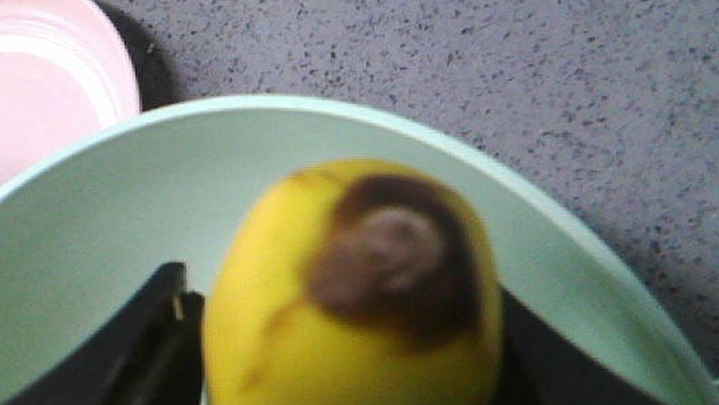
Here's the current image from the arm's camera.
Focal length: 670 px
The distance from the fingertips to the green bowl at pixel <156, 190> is 84 mm.
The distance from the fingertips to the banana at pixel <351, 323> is 43 mm.
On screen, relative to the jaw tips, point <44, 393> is lower.
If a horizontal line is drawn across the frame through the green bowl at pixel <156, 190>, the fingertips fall below it.
